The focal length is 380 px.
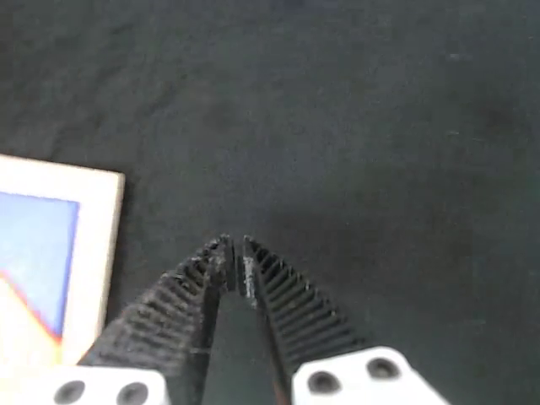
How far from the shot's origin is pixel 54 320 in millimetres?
145

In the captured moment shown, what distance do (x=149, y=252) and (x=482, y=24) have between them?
16.5 centimetres

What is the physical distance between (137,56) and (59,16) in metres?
0.03

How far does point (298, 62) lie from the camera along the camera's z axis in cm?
15.1

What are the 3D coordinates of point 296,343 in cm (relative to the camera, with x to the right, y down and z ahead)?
(0.7, 3.3, 8.6)

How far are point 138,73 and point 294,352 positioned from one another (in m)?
0.12

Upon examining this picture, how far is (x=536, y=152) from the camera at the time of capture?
0.16 metres

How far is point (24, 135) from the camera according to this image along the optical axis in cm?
14.6

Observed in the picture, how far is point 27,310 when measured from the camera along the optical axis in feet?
0.47

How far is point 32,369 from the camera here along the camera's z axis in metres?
0.14

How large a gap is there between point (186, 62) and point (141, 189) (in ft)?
0.17

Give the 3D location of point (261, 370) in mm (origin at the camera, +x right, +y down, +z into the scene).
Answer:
(-2, 71, 156)

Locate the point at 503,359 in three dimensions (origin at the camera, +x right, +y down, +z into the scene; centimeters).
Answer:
(10.0, 6.9, 16.1)

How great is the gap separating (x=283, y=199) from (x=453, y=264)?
0.246 ft

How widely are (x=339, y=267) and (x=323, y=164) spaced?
0.04 meters

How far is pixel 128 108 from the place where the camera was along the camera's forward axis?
0.488 ft

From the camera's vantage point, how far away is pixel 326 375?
7.6cm

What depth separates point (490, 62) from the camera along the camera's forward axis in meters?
0.16
